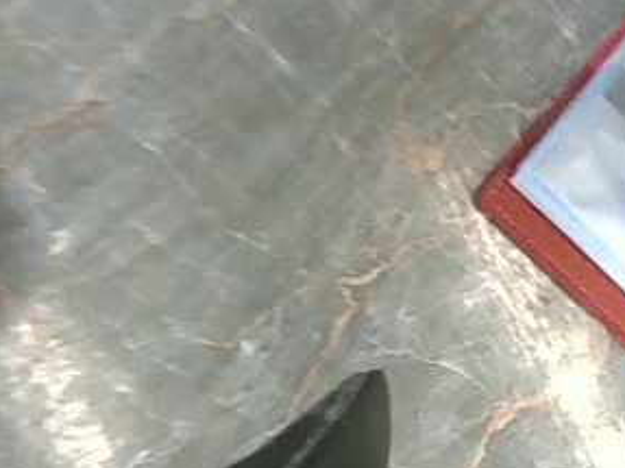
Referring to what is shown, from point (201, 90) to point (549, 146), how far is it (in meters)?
0.107

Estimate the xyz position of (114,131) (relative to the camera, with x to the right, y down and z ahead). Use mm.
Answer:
(-53, -28, 288)

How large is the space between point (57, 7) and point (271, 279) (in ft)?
0.310

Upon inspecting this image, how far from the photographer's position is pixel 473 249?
0.980 ft

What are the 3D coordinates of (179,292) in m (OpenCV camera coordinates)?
(-0.036, 0.017, 0.291)

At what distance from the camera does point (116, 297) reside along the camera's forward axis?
0.289m

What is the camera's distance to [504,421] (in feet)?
0.987

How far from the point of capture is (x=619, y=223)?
29.9 centimetres

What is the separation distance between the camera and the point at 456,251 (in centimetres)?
29.8

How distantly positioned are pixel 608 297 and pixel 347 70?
11.1 centimetres

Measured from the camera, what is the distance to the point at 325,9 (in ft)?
0.962

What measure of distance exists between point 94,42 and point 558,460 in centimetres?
19.0

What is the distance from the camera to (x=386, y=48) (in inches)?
11.62

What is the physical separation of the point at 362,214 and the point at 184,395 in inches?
2.93

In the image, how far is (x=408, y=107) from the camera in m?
0.296

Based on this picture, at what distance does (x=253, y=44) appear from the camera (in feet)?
0.957

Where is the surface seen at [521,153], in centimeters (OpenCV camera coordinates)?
(6.7, -2.6, 29.8)
